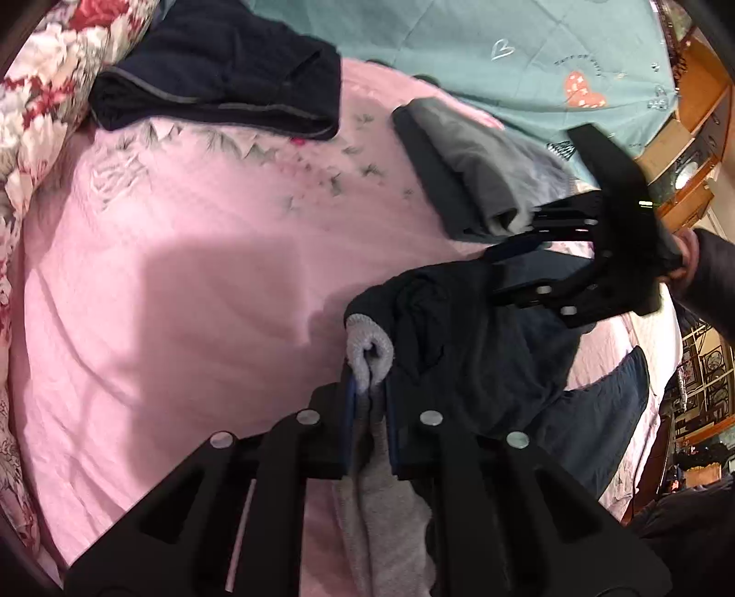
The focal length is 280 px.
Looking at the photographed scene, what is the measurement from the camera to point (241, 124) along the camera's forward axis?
7.90 inches

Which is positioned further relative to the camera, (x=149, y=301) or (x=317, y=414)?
(x=149, y=301)

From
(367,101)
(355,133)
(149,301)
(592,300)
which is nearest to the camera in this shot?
(149,301)

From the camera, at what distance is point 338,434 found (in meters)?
0.075

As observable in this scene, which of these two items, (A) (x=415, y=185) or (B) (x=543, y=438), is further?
(A) (x=415, y=185)

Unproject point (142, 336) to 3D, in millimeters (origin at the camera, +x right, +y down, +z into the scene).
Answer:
(-122, 25, 116)

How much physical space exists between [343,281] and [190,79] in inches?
8.98

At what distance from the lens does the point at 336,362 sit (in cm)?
16.3

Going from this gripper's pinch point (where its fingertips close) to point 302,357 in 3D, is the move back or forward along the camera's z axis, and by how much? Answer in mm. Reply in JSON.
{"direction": "forward", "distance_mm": 25}

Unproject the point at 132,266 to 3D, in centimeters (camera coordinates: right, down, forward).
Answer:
(-14.2, -1.5, 12.6)

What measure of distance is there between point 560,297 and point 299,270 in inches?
7.25

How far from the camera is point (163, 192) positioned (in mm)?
151

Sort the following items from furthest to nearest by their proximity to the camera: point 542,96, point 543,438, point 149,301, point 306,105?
point 542,96
point 306,105
point 543,438
point 149,301

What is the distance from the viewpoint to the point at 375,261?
0.209 meters

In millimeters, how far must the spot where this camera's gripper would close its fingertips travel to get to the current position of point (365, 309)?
29

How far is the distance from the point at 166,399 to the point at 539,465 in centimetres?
16.0

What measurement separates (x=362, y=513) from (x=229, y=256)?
0.166 metres

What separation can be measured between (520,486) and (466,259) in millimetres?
235

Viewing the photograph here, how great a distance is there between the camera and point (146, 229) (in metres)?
0.138

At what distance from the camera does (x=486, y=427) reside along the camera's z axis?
6.86 inches

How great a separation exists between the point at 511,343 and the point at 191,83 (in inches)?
14.44

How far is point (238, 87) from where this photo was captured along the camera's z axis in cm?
17.8

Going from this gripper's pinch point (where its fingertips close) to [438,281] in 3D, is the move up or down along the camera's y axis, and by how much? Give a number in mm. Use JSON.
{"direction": "up", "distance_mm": 42}

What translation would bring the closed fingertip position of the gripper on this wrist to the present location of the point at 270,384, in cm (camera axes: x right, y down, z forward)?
(-5.2, 1.6, 1.0)

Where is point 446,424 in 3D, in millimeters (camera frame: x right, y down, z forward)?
(24, 40, 75)

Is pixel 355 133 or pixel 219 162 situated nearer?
pixel 219 162

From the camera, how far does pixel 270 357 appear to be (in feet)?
0.482
